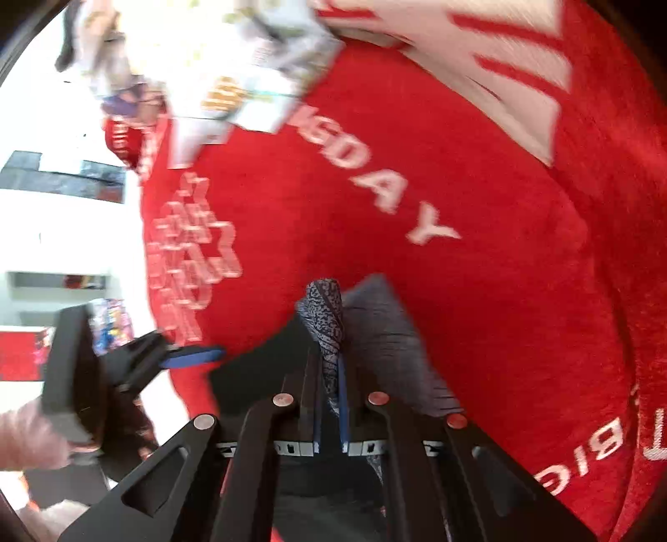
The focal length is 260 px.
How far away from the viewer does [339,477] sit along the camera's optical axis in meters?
0.149

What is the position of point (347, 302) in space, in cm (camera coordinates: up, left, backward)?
(-1.1, -1.1, -15.3)

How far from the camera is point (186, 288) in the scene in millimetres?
240

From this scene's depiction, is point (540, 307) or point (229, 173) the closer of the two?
point (540, 307)

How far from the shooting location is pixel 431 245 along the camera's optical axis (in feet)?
0.445

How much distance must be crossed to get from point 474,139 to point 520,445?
18.0 centimetres

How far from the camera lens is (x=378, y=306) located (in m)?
0.145

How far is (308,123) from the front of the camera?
166 millimetres

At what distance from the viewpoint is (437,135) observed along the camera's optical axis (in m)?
0.125

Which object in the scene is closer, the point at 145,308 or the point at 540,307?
the point at 540,307

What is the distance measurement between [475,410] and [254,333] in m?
0.159

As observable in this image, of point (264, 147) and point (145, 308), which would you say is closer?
point (264, 147)

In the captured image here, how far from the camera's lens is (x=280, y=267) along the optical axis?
0.570 ft

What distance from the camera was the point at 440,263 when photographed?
0.440 ft

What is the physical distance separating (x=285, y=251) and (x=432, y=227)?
0.314ft

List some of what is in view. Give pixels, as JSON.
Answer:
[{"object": "bright floor", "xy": [62, 234]}, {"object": "waistband", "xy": [323, 309]}]

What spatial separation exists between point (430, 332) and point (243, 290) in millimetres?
135

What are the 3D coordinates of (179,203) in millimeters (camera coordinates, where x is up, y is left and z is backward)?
(99, 182, -265)
